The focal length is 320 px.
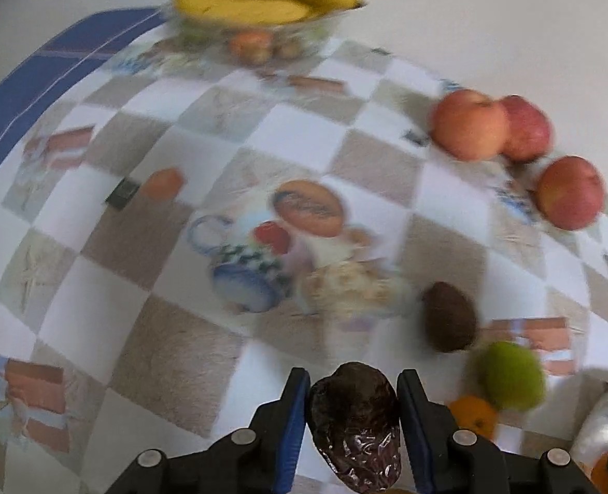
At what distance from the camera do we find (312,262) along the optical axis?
19.6 cm

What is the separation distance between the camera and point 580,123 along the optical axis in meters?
0.282

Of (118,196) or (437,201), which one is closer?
(118,196)

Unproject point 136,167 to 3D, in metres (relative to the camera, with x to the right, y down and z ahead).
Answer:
(-0.128, -0.064, 0.213)

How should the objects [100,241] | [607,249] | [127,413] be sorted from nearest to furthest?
[127,413] < [100,241] < [607,249]

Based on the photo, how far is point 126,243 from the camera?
18.6 cm

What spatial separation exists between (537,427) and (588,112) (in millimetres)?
393

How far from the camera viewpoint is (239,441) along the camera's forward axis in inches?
2.74

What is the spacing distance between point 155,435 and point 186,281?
0.090 metres

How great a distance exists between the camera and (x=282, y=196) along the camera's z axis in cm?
21.4

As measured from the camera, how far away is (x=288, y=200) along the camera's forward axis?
0.700ft

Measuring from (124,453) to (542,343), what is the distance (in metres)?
0.296

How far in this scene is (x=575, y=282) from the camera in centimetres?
21.7

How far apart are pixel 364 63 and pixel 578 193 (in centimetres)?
27.1

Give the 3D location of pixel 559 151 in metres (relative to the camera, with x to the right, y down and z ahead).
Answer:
(0.342, -0.151, 0.324)

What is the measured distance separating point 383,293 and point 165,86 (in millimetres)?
273

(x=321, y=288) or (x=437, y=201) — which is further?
(x=437, y=201)

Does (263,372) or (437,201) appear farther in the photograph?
(437,201)

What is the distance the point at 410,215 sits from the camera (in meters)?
0.219

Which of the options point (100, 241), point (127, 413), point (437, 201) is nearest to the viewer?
point (127, 413)

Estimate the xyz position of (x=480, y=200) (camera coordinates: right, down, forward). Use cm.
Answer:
(14.8, -4.4, 24.0)

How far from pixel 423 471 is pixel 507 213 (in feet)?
0.826

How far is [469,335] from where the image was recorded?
159 mm
